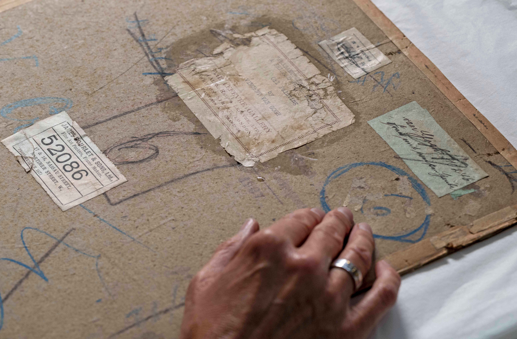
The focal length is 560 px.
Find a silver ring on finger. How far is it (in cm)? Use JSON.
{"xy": [350, 270], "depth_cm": 32.3}
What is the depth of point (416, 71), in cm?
42.3
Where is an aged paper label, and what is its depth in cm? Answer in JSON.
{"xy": [259, 97], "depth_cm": 40.8}
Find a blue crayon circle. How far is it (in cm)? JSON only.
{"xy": [386, 210], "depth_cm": 36.3}
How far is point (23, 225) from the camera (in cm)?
36.1
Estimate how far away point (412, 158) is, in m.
0.381
